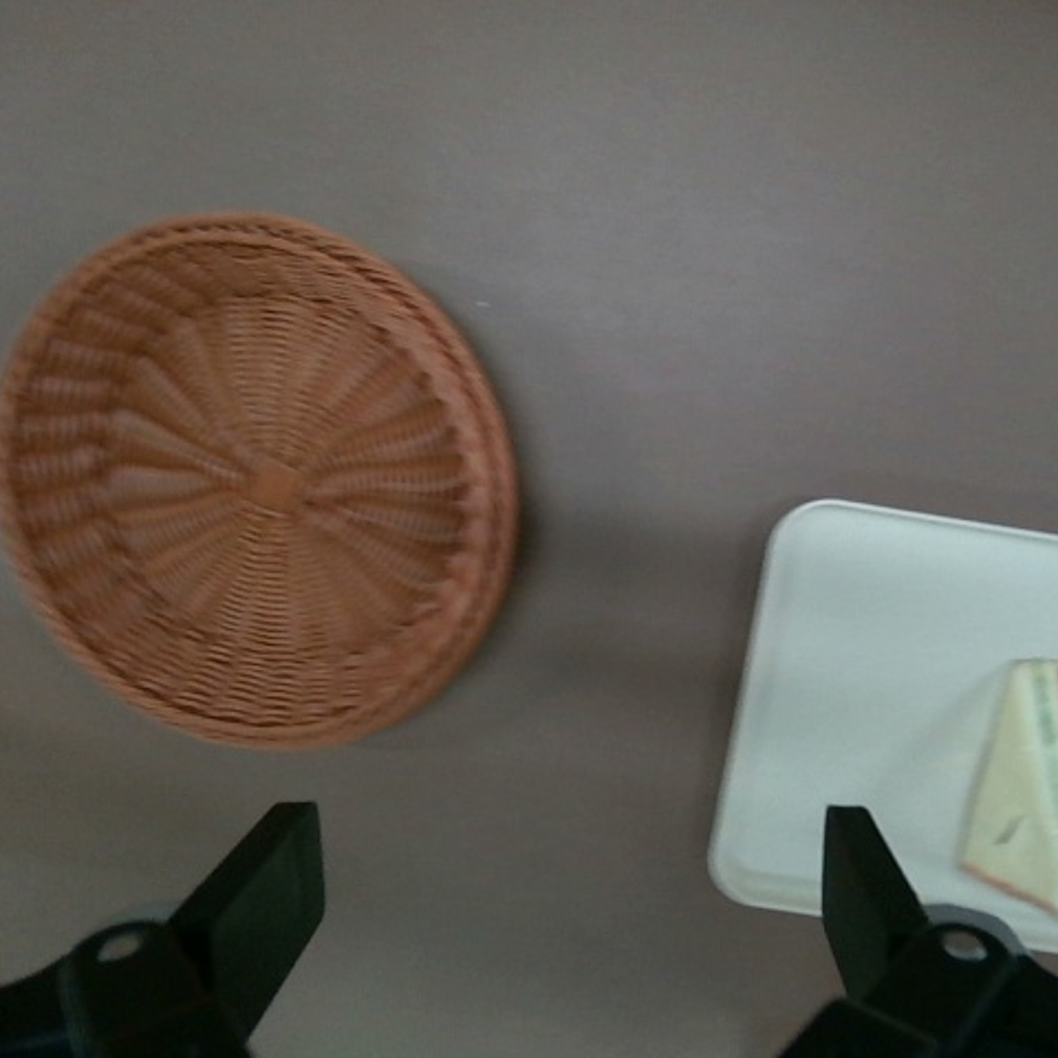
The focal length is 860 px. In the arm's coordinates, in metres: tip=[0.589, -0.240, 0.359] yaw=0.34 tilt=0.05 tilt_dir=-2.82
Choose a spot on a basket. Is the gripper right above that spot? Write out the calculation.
Basket: pixel (252, 463)
Where the gripper would land: (646, 530)
Gap right in the picture ≈ -0.231 m
Gap up in the picture ≈ 0.043 m
Picture right, in the arm's axes = (cos(yaw), sin(yaw)) = (cos(0.34), sin(0.34)) = (0.943, 0.333)
Picture up, in the arm's axes = (-sin(yaw), cos(yaw)) = (-0.333, 0.943)
Move = gap right * picture right + gap up * picture up = -0.231 * (0.943, 0.333) + 0.043 * (-0.333, 0.943) = (-0.232, -0.036) m
Goal = tip + move = (0.589, -0.240) + (-0.232, -0.036) = (0.357, -0.276) m
Length of the move = sqrt((-0.232)^2 + (-0.036)^2) = 0.235 m
Lined up (within 0.02 m)? 0.235 >= 0.02, so no
